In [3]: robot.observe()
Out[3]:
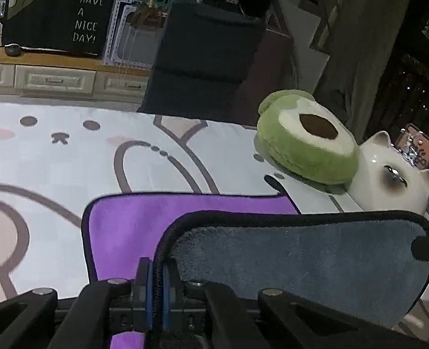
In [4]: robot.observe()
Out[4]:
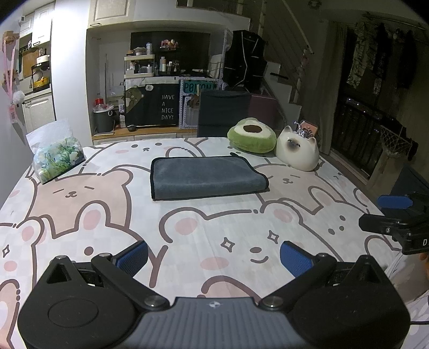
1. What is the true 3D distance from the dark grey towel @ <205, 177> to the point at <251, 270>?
Approximately 11.0 inches.
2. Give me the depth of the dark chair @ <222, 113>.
I'd say 51.9 inches.
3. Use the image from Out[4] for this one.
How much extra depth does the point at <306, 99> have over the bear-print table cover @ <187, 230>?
by 85.8 inches
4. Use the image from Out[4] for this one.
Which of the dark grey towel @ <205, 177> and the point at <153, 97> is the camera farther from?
Farther: the point at <153, 97>
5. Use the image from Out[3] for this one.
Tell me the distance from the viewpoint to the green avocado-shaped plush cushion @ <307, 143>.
Approximately 19.4 inches.
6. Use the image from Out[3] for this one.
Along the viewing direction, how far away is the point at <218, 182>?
Roughly 17.7 inches from the viewpoint.
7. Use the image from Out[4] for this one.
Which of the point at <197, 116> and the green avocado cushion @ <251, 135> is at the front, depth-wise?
the green avocado cushion @ <251, 135>
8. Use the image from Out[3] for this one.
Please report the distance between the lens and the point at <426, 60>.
Roughly 94.1 inches from the viewpoint.
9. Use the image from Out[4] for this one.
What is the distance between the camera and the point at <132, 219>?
Depth: 15.7 inches.
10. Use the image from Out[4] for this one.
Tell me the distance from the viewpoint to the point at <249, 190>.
Its depth is about 20.0 inches.
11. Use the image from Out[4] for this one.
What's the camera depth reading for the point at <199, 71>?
81.3 inches.
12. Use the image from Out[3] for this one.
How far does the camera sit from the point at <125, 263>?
The point at <125, 263> sits about 11.5 inches away.
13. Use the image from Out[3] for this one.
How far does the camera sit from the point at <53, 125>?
About 16.4 inches.
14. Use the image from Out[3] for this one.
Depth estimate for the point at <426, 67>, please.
94.8 inches, roughly.
